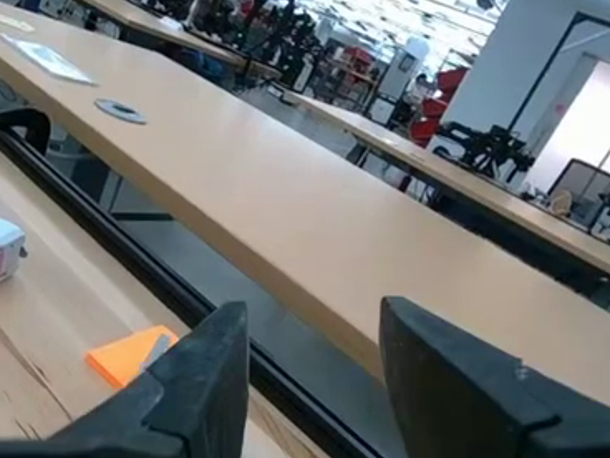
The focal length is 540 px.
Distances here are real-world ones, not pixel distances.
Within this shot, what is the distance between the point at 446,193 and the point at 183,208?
4.521ft

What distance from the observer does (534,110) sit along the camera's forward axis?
15.164 feet

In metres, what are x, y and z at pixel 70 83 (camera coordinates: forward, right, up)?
(0.754, -0.337, 0.208)

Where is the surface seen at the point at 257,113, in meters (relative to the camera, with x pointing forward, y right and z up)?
(1.271, -0.113, 0.269)

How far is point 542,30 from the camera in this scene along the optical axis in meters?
4.633

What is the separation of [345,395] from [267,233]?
0.195m

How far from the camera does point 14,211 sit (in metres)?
0.463

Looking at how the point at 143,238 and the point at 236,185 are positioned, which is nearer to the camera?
the point at 143,238

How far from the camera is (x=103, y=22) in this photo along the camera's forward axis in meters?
2.582

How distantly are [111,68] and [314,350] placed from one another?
76.8cm

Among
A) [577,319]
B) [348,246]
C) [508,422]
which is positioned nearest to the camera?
[508,422]

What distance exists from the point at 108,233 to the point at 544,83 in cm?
477.8

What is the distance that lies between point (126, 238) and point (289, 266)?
151mm

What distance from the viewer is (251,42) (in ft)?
10.989

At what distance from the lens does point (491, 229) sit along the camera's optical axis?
1.918 m

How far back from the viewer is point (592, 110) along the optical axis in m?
4.498

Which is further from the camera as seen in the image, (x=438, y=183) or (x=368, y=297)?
(x=438, y=183)

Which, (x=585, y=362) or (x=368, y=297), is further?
(x=585, y=362)

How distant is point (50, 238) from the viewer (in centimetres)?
45.5

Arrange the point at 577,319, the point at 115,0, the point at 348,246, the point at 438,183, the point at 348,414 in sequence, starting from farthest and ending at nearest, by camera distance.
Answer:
the point at 115,0
the point at 438,183
the point at 577,319
the point at 348,246
the point at 348,414

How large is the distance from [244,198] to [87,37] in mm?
829

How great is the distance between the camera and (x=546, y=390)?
0.231ft

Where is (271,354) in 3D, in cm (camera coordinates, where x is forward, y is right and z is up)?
(41.9, -2.7, -9.7)
